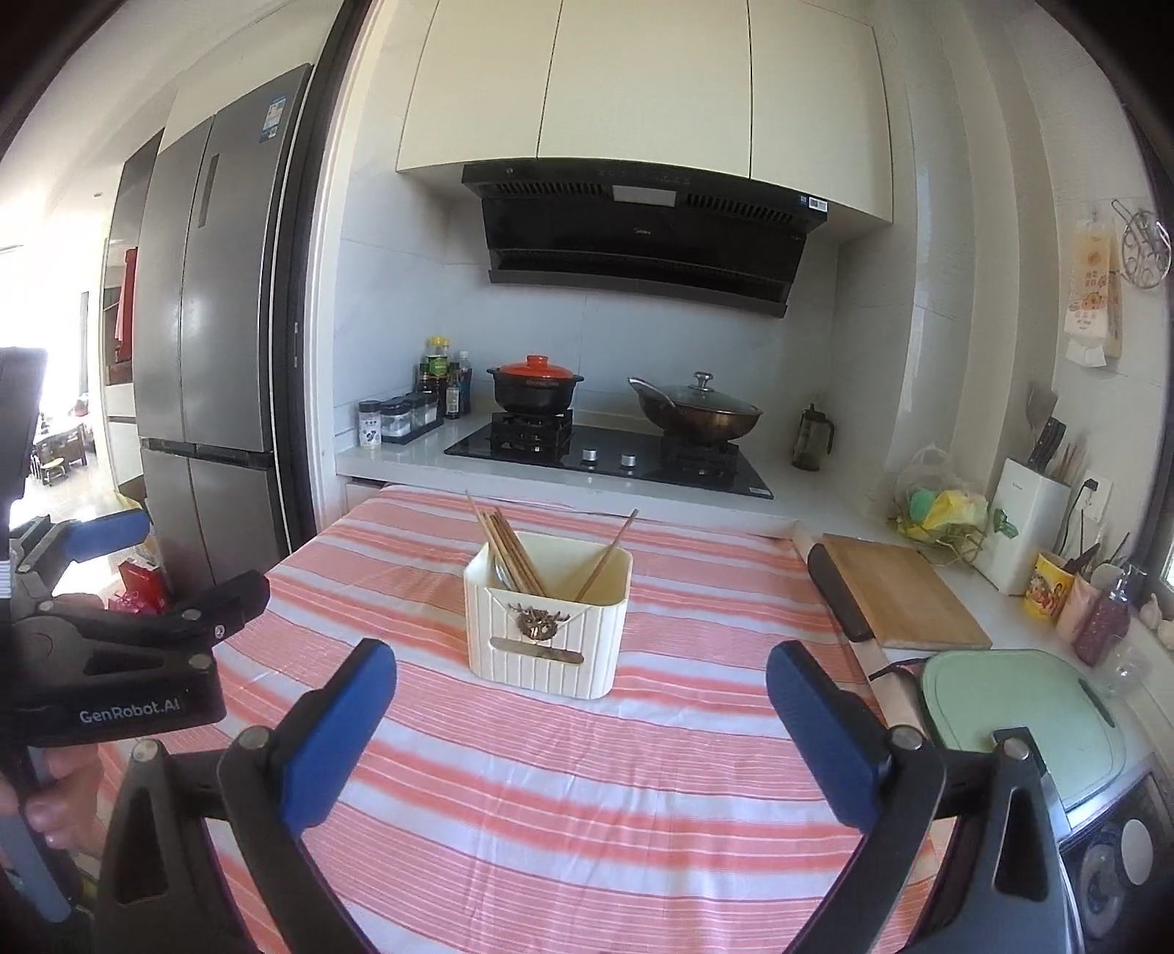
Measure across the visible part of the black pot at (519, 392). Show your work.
Actual span: about 19.7 cm
Edge pixels: (495, 390), (572, 395)
Span in pixels = sqrt((572 - 495)^2 + (395 - 390)^2) = 77 px
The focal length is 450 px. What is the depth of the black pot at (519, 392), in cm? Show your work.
Depth = focal length * actual span / span in pixels = 450 * 19.7 / 77 = 115.1 cm
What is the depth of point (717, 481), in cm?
100.5
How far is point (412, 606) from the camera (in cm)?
55.6
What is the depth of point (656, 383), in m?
1.348
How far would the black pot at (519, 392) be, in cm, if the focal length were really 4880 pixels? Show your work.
Depth = focal length * actual span / span in pixels = 4880 * 19.7 / 77 = 1248.5 cm
